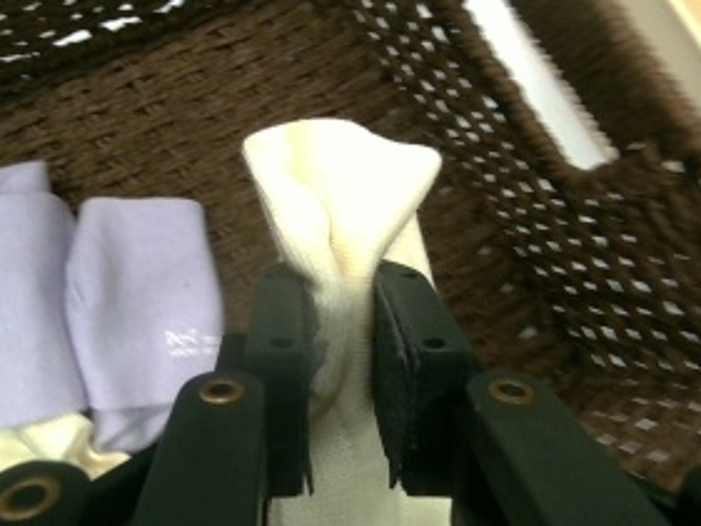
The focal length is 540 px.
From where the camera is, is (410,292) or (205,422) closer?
(205,422)

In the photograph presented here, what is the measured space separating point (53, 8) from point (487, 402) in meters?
0.230

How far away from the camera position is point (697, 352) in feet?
0.691

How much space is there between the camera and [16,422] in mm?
165

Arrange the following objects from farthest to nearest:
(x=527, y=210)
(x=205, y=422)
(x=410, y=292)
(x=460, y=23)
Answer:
(x=527, y=210)
(x=460, y=23)
(x=410, y=292)
(x=205, y=422)

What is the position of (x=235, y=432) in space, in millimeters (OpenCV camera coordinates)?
(-14, 20, 62)

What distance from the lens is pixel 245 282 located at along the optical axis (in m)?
0.237

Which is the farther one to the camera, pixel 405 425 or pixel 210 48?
pixel 210 48

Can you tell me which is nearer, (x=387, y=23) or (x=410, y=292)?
(x=410, y=292)

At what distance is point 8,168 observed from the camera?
0.641 feet

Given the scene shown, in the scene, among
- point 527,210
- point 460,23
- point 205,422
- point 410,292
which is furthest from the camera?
point 527,210

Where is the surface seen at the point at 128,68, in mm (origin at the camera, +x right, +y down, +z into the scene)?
(-102, -89, 238)

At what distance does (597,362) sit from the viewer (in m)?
0.260

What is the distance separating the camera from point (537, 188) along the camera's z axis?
9.16 inches

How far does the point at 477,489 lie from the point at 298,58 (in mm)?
237

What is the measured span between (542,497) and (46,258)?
18.3cm

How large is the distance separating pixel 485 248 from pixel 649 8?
123 millimetres

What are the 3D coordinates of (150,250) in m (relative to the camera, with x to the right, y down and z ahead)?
(-0.080, -0.005, 0.208)

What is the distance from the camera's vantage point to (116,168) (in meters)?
0.230

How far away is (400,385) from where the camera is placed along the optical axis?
0.084 meters

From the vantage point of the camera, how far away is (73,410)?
17.6 centimetres

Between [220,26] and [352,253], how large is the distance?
0.197 metres

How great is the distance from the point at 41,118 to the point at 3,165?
0.026 metres
